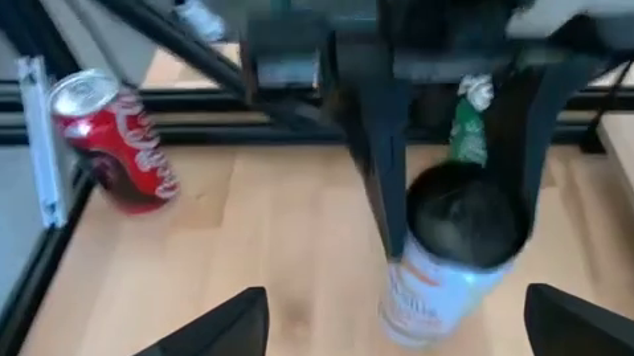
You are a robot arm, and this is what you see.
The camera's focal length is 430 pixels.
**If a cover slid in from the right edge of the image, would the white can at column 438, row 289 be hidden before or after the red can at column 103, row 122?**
Before.

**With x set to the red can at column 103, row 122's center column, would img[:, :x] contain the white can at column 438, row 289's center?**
No.

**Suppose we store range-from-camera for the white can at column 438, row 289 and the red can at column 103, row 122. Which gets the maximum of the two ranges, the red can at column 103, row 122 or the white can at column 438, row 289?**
The red can.

